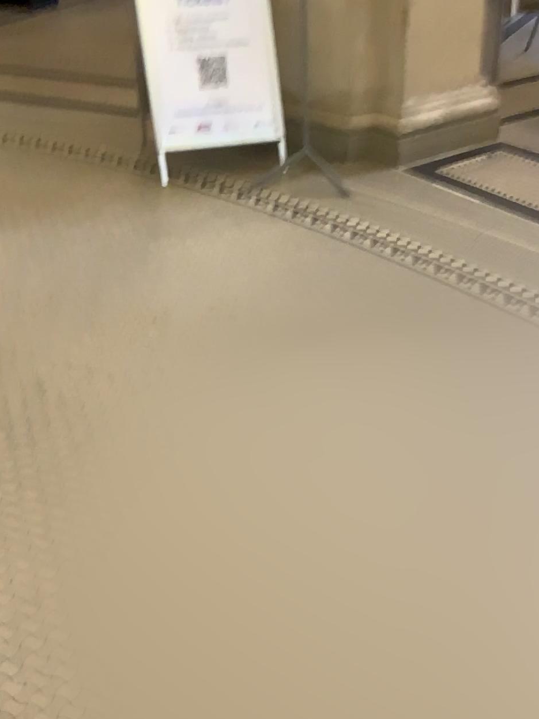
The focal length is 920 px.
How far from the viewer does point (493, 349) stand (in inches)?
122

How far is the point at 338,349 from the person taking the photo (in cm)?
315

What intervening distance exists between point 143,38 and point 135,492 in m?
2.85

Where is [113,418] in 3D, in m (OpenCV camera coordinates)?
(-0.48, 0.18, 2.82)

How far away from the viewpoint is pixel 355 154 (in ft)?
15.8

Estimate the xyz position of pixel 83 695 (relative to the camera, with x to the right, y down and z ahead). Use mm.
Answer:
(-393, 707, 1920)

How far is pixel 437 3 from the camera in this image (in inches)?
196

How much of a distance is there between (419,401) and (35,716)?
148cm

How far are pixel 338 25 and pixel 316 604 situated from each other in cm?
346

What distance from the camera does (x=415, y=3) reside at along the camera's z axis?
477 cm

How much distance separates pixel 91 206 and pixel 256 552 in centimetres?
255

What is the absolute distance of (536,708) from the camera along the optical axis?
183cm

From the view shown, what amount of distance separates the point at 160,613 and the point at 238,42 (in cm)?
332

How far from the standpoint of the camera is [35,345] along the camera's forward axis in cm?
325

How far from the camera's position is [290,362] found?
3.09m

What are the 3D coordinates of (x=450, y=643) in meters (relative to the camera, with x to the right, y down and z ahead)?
(0.40, 0.63, 1.99)

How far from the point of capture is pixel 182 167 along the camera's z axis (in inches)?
190

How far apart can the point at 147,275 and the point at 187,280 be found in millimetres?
167
